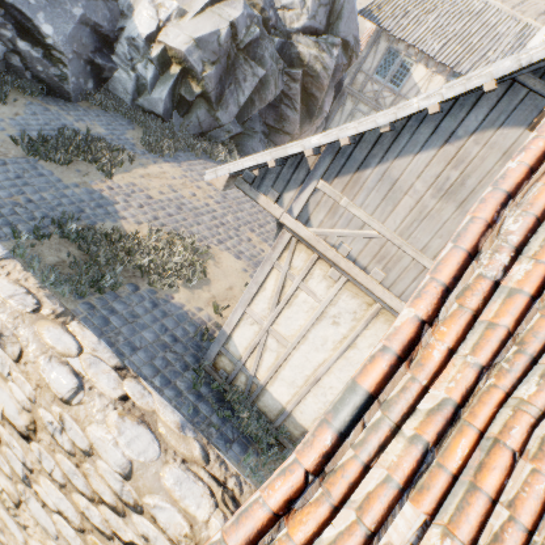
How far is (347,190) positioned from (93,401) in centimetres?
346

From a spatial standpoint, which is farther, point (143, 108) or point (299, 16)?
point (299, 16)

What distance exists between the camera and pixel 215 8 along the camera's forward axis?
13543 millimetres

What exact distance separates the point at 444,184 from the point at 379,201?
662 millimetres

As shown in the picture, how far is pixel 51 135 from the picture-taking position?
32.7 feet

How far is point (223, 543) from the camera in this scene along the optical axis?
5.82ft

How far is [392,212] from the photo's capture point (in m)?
4.55

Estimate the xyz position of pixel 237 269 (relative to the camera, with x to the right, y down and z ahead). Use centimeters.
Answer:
(-81, -8, 950)

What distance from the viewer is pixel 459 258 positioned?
2.17m

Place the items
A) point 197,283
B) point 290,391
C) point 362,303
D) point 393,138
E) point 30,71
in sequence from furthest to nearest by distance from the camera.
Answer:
point 30,71 → point 197,283 → point 290,391 → point 362,303 → point 393,138

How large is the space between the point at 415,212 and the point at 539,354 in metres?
2.60

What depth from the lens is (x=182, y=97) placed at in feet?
44.9

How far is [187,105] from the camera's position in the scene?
1382 centimetres

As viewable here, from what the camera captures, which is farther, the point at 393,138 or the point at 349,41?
the point at 349,41

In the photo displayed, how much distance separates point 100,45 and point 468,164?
13002 mm

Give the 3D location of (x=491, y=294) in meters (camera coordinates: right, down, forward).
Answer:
(1.10, 0.11, 2.17)

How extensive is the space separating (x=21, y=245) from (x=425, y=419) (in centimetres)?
665

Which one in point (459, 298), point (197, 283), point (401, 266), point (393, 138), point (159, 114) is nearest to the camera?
point (459, 298)

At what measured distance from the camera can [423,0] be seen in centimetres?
1932

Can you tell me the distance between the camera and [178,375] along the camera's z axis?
647 centimetres

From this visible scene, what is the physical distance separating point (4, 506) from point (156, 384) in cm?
308

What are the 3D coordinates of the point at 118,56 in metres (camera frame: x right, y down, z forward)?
(-4.98, -6.95, 13.21)

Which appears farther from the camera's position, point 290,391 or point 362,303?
point 290,391
